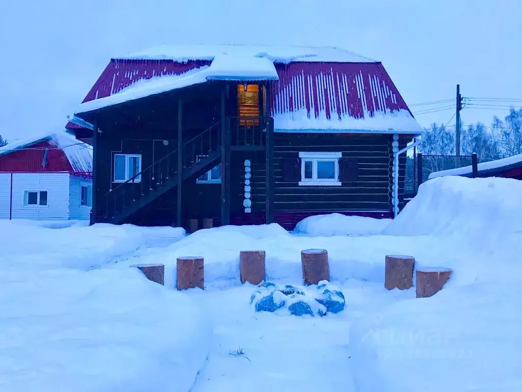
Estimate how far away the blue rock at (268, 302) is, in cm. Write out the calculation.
Endpoints: (255, 309), (285, 296)
Real size ≈ 39.9 cm
Size in pixels = √((285 − 255)² + (309 − 296)²) = 33 px
Focal length ≈ 370 px
Distance from the camera = focal length × real size ÷ size in pixels = 370 × 39.9 ÷ 33 = 447.4 cm
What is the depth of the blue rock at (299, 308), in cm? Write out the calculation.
Endpoints: (288, 308), (311, 309)
Real size ≈ 27.6 cm
Size in pixels = √((311 − 288)² + (309 − 308)²) = 23 px
Distance from the camera = focal length × real size ÷ size in pixels = 370 × 27.6 ÷ 23 = 444.0 cm
